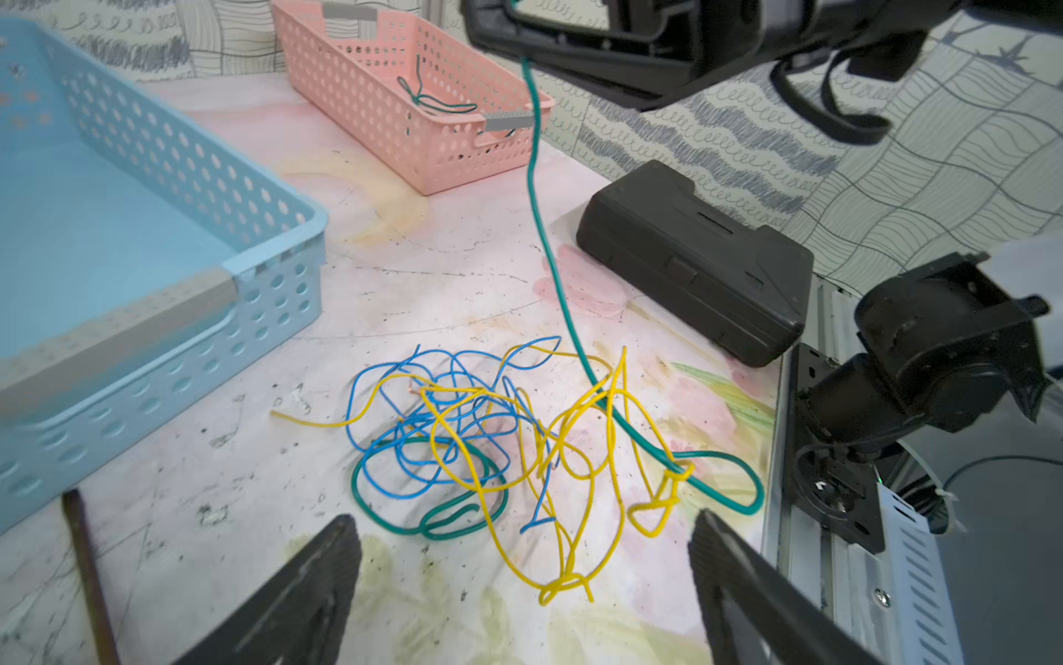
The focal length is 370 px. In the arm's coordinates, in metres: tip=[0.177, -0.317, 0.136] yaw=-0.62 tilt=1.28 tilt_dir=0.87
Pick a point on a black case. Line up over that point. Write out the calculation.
Black case: pixel (728, 275)
Spot straight below the gripper: (459, 630)
Error right in the image ≈ 0.215 m
Error up in the image ≈ 0.247 m
Image right, in the arm's axes = (cos(yaw), sin(yaw)) = (cos(-0.62), sin(-0.62)) = (0.814, -0.581)
Image up, in the arm's axes = (-sin(yaw), cos(yaw)) = (0.581, 0.814)
Move = error right × image right + error up × image up = 0.215 × (0.814, -0.581) + 0.247 × (0.581, 0.814) = (0.319, 0.076) m
Goal = tip + move = (0.177, -0.317) + (0.319, 0.076) = (0.496, -0.241) m
Length of the move = √(0.319² + 0.076²) = 0.328 m
Lined up before the move (within 0.02 m)? 0.328 ≥ 0.02, so no
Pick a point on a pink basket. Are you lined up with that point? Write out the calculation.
Pink basket: pixel (444, 151)
Spot straight below the gripper: (459, 630)
Error right in the image ≈ -0.065 m
Error up in the image ≈ 0.354 m
Image right, in the arm's axes = (cos(yaw), sin(yaw)) = (cos(-0.62), sin(-0.62)) = (0.814, -0.581)
Image up, in the arm's axes = (-sin(yaw), cos(yaw)) = (0.581, 0.814)
Move = error right × image right + error up × image up = -0.065 × (0.814, -0.581) + 0.354 × (0.581, 0.814) = (0.153, 0.326) m
Goal = tip + move = (0.177, -0.317) + (0.153, 0.326) = (0.330, 0.009) m
Length of the move = √(0.153² + 0.326²) = 0.360 m
Lined up (within 0.02 m)? 0.360 ≥ 0.02, so no
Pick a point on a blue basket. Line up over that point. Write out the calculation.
Blue basket: pixel (164, 247)
Spot straight below the gripper: (459, 630)
Error right in the image ≈ -0.237 m
Error up in the image ≈ 0.196 m
Image right, in the arm's axes = (cos(yaw), sin(yaw)) = (cos(-0.62), sin(-0.62)) = (0.814, -0.581)
Image up, in the arm's axes = (-sin(yaw), cos(yaw)) = (0.581, 0.814)
Move = error right × image right + error up × image up = -0.237 × (0.814, -0.581) + 0.196 × (0.581, 0.814) = (-0.079, 0.297) m
Goal = tip + move = (0.177, -0.317) + (-0.079, 0.297) = (0.098, -0.020) m
Length of the move = √((-0.079)² + 0.297²) = 0.307 m
Lined up before the move (within 0.02 m)? 0.307 ≥ 0.02, so no
